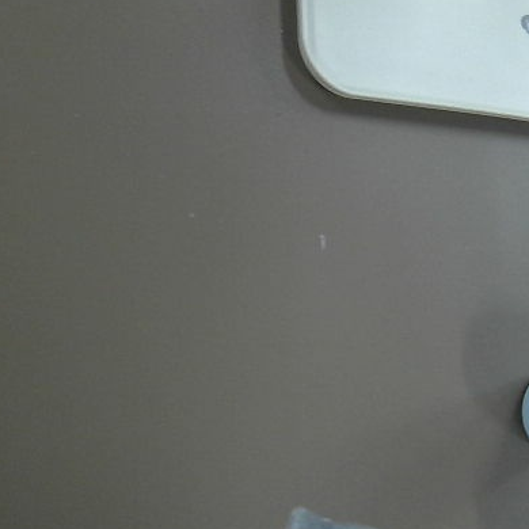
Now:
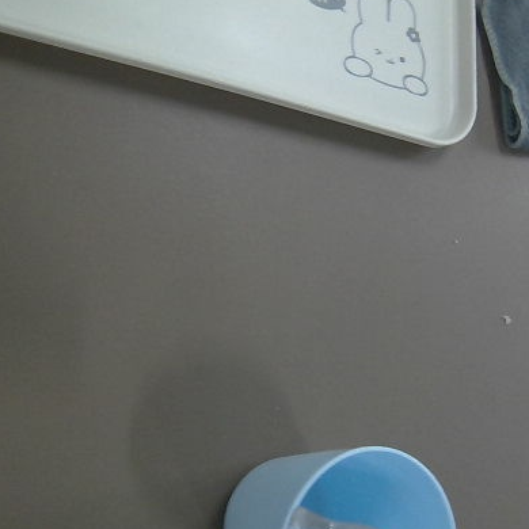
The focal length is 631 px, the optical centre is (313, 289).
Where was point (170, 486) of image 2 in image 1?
[488, 394]
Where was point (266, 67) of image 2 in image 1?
[506, 91]
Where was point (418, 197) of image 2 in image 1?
out of view
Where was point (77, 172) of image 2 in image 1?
[412, 191]
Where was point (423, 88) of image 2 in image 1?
out of view
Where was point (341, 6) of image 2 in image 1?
out of view
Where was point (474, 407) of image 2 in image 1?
out of view
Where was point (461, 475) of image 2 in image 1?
out of view
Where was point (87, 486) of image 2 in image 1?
[446, 398]
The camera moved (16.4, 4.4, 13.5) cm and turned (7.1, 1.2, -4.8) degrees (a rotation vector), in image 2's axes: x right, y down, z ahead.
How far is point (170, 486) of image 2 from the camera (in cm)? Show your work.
In image 1: (488, 394)
Lens distortion: small
With the camera's turn undone = (488, 394) rotated by (-7.1, -1.2, 4.8) degrees = (466, 490)
Disparity in x = 466 - 170 = 296 px
Pixels from centre = 466 - 313 = 153 px
Depth = (focal length * move right - pixels from centre * move ahead) / disparity = (631 * 16.4 - 153 * 13.5) / 296 = (10348.4 - 2065.5) / 296 = 8282.9 / 296 = 28.0 cm
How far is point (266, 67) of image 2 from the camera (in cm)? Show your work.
In image 1: (506, 91)
Lens distortion: small
With the camera's turn undone = (506, 91) rotated by (-7.1, -1.2, 4.8) degrees = (498, 190)
Disparity in x = 498 - 266 = 232 px
Pixels from centre = 498 - 313 = 185 px
Depth = (focal length * move right - pixels from centre * move ahead) / disparity = (631 * 16.4 - 185 * 13.5) / 232 = (10348.4 - 2497.5) / 232 = 7850.9 / 232 = 33.8 cm
